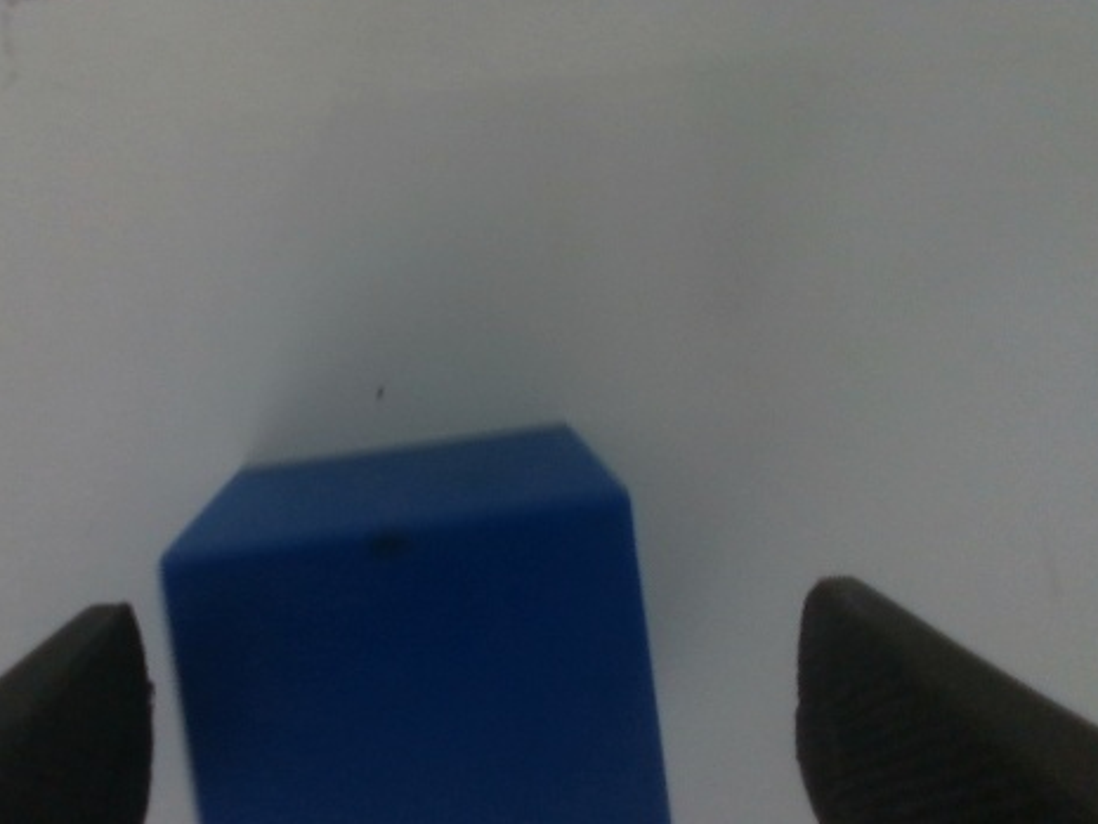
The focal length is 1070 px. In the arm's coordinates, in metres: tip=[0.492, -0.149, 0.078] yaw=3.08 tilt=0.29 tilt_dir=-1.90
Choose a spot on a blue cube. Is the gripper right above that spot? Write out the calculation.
Blue cube: pixel (412, 624)
Where the gripper would land: (474, 647)
Offset right in the image ≈ -0.008 m
Offset up in the image ≈ 0.003 m
Image right, in the arm's axes = (cos(yaw), sin(yaw)) = (cos(3.08), sin(3.08)) = (-0.998, 0.062)
Image up, in the arm's axes = (-sin(yaw), cos(yaw)) = (-0.062, -0.998)
Move = offset right * image right + offset up * image up = -0.008 * (-0.998, 0.062) + 0.003 * (-0.062, -0.998) = (0.008, -0.003) m
New position = tip + move = (0.492, -0.149) + (0.008, -0.003) = (0.500, -0.152) m
Distance to move = sqrt(0.008^2 + (-0.003)^2) = 0.009 m
Lined up (within 0.02 m)? 0.009 < 0.02, so yes
